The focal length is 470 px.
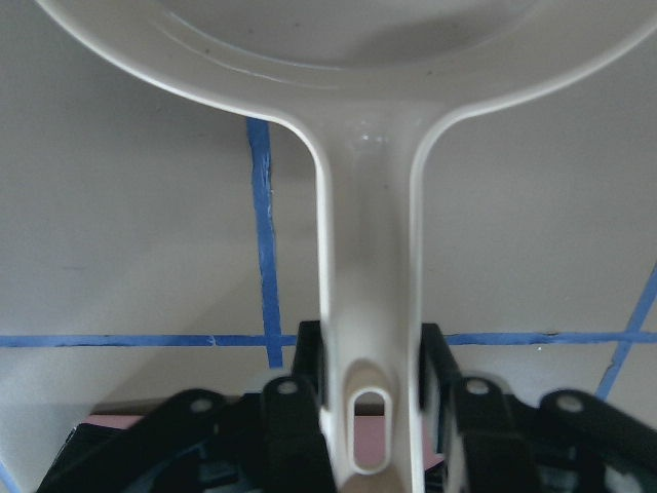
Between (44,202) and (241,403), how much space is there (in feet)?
0.644

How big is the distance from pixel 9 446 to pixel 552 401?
1.221 ft

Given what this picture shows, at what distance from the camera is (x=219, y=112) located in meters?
0.226

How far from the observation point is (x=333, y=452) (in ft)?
0.502

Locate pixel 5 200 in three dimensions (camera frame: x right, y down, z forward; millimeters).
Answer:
(-167, -23, 241)

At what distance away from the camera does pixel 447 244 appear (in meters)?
0.264

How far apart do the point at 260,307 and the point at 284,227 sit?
55 millimetres

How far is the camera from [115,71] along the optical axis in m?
0.215

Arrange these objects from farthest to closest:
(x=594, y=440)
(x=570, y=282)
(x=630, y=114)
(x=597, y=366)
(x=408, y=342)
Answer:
(x=597, y=366)
(x=570, y=282)
(x=630, y=114)
(x=408, y=342)
(x=594, y=440)

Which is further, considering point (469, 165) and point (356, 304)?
point (469, 165)

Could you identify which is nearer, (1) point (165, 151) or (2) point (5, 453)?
(1) point (165, 151)

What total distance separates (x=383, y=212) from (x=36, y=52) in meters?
0.176

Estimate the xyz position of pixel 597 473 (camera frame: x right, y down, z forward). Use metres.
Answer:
(0.053, 0.046, 0.095)

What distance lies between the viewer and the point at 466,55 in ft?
0.561

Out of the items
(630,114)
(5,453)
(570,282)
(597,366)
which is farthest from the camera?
(5,453)

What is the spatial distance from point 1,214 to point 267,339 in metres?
0.158

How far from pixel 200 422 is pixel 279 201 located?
0.535 ft

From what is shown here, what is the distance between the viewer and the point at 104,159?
23.5 cm

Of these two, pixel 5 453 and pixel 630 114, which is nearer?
pixel 630 114

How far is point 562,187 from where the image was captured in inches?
9.86

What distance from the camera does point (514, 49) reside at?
0.162 metres

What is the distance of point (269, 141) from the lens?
234mm

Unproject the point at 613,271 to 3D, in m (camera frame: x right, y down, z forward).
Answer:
(0.163, 0.015, 0.276)
